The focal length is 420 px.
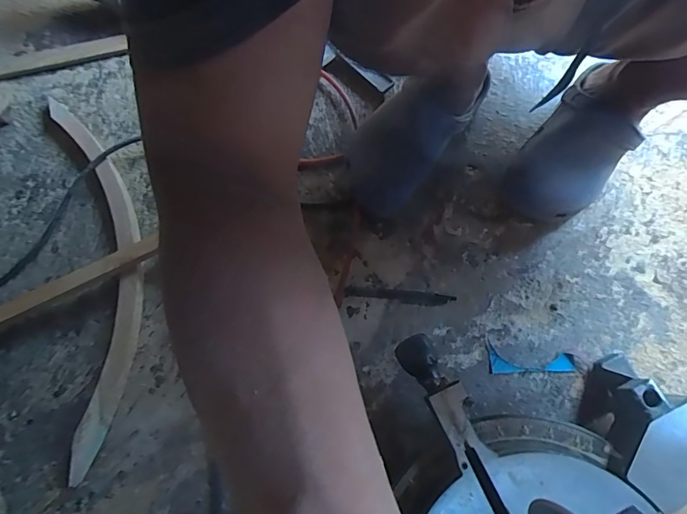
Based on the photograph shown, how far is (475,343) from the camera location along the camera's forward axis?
1.684 feet

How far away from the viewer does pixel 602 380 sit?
0.492 m

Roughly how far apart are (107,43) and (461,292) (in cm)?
63.2

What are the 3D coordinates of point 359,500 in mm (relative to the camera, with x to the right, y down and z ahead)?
(5, 74, 129)

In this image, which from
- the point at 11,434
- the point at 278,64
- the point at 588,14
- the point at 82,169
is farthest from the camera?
the point at 82,169

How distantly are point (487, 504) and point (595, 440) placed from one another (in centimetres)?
13.4

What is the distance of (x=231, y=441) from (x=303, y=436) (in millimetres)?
28

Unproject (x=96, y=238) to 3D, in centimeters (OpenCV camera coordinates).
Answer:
(-32.4, -2.5, 55.6)

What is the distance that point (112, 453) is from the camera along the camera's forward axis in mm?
475

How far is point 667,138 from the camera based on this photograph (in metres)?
0.592

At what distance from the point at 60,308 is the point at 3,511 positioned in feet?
0.728

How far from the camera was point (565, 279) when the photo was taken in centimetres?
53.6

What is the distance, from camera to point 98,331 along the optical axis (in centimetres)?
52.2

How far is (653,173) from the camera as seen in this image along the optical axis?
1.887 ft

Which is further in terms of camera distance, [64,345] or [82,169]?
[82,169]

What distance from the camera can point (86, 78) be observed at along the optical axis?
62.8cm

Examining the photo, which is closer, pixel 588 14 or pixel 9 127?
pixel 588 14

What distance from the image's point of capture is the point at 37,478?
46.8cm

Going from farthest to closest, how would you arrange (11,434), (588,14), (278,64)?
(11,434), (588,14), (278,64)

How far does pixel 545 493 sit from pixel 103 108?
0.719 metres

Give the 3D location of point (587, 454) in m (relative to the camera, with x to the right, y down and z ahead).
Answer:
(0.240, 0.194, 0.416)

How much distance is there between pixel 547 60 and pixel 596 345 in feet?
1.368

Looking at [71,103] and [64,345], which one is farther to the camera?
[71,103]
